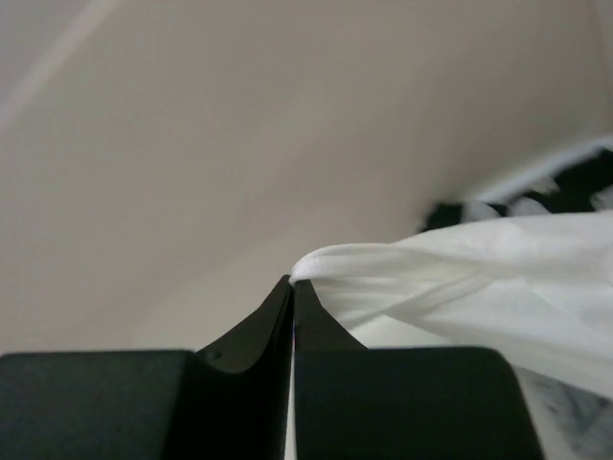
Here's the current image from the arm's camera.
[request] What is the distance between the surface at (61,130) and the surface at (521,112), measured point to point, in millimetres? No need to be exact.
[reply] 513
[request] So how far away from us is the surface at (521,20) in this picture, in millimetres? No need to be exact.
[reply] 361
[request] Depth to the surface at (292,245), please. Give it in millimetres. No need to be exact.
[reply] 543
[request] Please report the distance between the lens and the surface at (574,158). Give it in millimetres. No need to be exact.
[reply] 436
